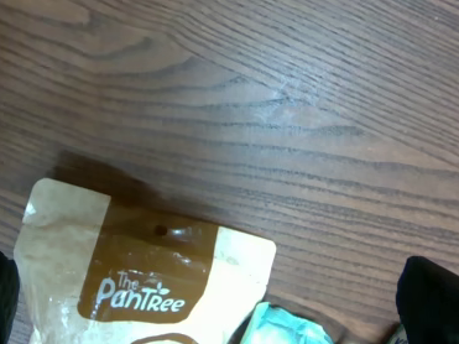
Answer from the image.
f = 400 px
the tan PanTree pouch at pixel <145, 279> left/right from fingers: 3 cm to the left
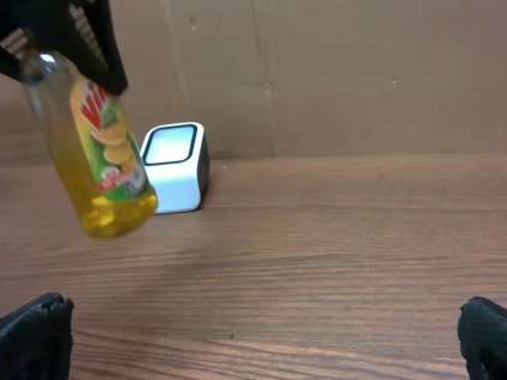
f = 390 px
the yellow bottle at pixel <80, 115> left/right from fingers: 12 cm to the left
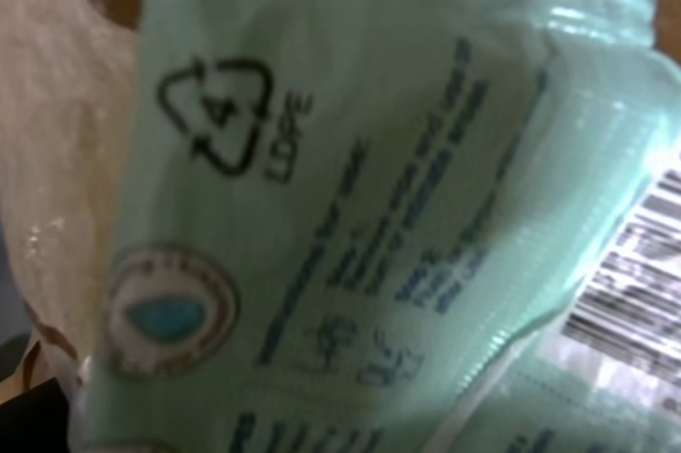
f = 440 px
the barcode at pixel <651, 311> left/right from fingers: 4 cm to the right
